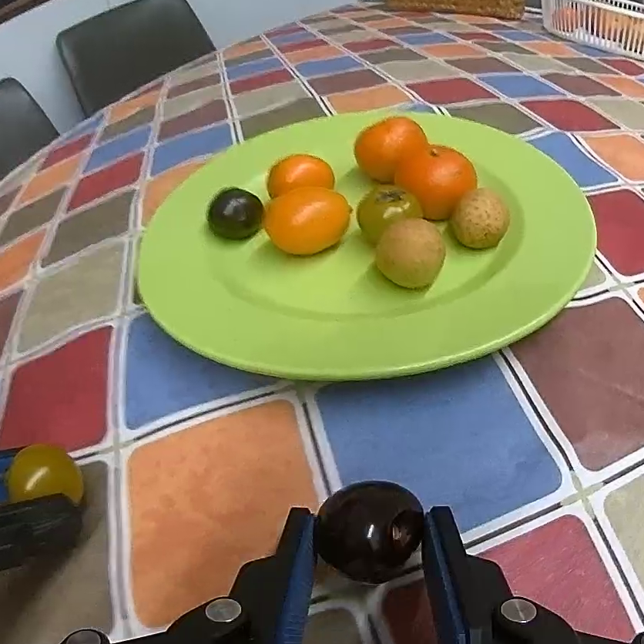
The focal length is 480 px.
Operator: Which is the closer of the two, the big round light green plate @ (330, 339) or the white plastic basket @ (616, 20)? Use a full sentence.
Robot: Between the big round light green plate @ (330, 339) and the white plastic basket @ (616, 20), the one that comes first in depth is the big round light green plate.
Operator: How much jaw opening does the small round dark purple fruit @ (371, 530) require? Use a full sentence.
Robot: For the small round dark purple fruit @ (371, 530), the width is 0.026 meters.
